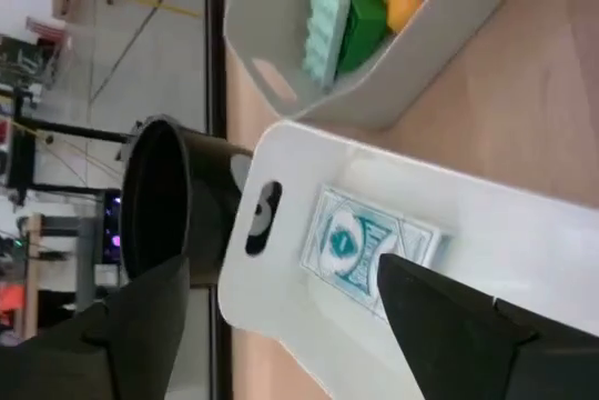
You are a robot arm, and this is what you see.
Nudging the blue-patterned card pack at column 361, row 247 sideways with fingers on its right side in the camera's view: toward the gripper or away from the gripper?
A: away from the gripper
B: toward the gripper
B
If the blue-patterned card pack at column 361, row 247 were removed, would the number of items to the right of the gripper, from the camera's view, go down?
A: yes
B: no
A
